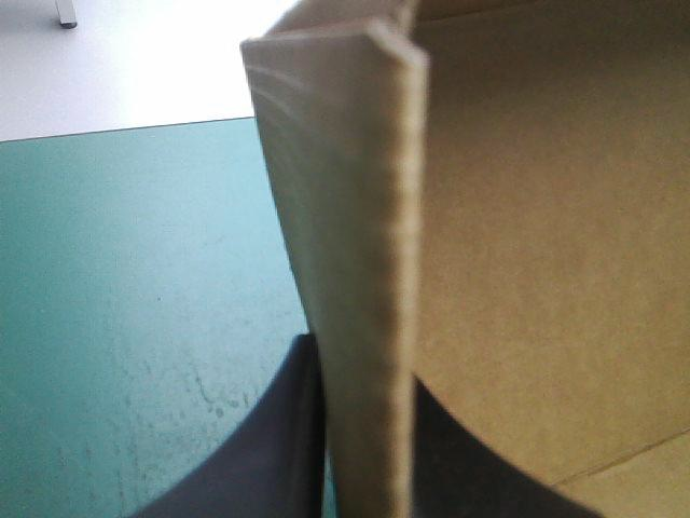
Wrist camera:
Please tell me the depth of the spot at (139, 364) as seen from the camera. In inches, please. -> Roughly 15.1 inches from the viewpoint.
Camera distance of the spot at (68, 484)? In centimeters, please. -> Estimated at 33.5 centimeters.
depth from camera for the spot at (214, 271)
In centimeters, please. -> Roughly 43.8 centimeters from the viewpoint.
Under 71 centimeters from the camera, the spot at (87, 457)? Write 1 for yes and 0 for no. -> 1
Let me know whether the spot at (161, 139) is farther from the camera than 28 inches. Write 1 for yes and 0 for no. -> 0
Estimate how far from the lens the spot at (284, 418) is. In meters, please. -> Close to 0.082 meters.
